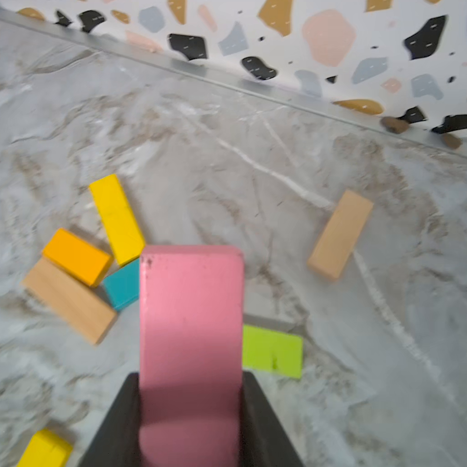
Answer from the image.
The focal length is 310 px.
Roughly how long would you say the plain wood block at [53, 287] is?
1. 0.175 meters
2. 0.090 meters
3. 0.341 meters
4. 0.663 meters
2
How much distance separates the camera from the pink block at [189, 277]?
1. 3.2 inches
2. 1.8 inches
1
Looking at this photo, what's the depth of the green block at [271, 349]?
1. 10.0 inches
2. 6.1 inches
1
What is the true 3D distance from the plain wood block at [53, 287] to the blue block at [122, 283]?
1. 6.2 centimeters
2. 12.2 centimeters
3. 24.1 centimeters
1
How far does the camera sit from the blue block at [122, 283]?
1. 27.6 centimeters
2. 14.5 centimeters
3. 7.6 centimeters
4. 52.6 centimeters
1
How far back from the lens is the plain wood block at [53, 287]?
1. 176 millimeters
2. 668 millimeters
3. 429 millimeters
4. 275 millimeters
4
